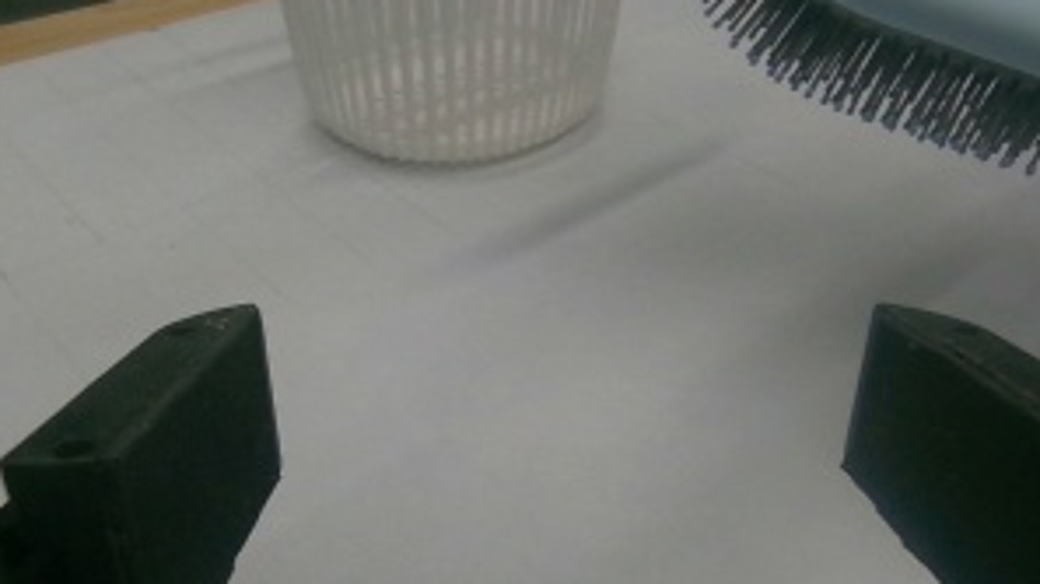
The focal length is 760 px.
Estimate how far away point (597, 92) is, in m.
0.31
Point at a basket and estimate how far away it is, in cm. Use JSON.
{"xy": [442, 61], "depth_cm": 25.5}
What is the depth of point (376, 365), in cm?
21.6
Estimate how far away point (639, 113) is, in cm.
32.8
